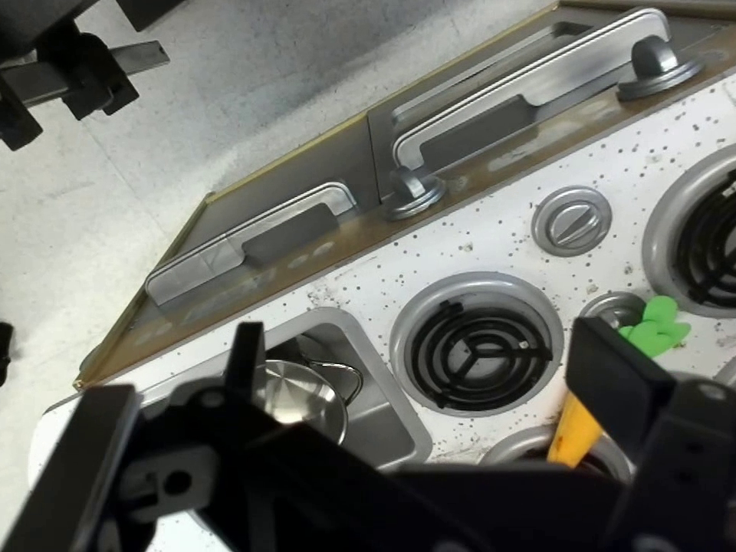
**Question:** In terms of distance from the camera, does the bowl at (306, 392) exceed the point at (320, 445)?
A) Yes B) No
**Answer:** A

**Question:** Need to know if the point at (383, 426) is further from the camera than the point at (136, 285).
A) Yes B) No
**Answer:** B

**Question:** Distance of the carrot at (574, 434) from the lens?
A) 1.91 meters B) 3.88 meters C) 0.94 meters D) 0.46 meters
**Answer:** D

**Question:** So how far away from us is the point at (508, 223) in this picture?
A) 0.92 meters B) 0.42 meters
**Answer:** B

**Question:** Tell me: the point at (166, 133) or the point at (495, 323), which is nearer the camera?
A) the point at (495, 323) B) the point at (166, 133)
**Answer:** A

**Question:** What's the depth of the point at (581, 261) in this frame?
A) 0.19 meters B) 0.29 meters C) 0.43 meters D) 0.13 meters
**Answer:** C

